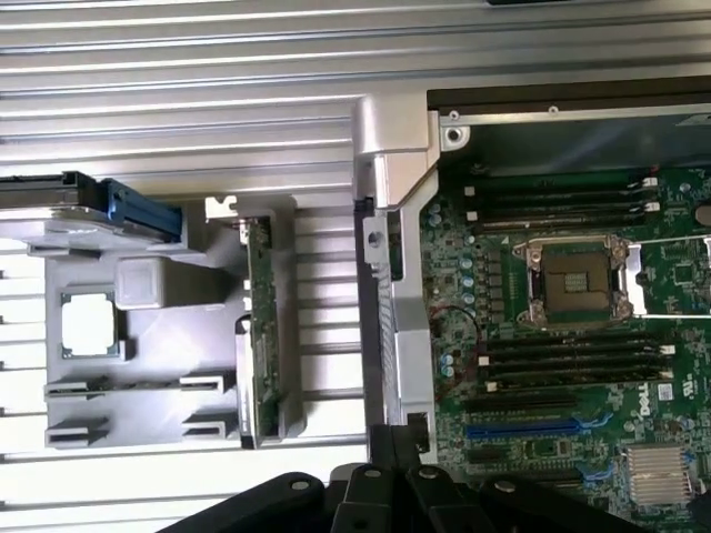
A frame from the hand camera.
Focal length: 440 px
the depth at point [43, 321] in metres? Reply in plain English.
Around 0.382 meters.
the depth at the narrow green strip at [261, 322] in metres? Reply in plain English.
Around 0.315 meters.
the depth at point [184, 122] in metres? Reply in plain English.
Around 0.391 meters.
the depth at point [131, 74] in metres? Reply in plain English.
Around 0.393 meters.
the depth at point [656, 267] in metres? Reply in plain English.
Around 0.362 meters.
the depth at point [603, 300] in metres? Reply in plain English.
Around 0.359 meters.
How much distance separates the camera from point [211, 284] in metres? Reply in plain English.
Roughly 0.339 meters.
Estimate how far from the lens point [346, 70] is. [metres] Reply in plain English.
Roughly 0.392 meters.
